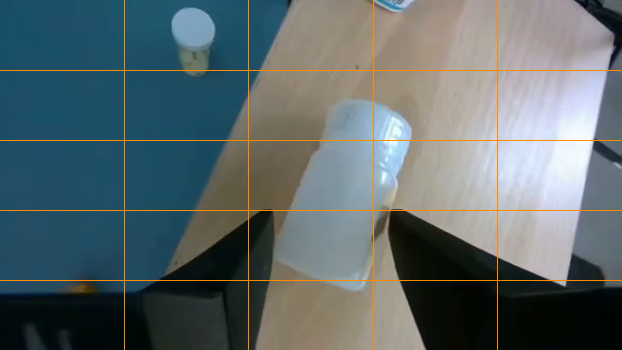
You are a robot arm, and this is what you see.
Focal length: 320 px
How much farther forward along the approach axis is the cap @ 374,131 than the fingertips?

approx. 0.6 cm

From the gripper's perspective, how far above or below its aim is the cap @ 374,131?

up 3.1 cm

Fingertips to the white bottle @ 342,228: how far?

approx. 1.0 cm

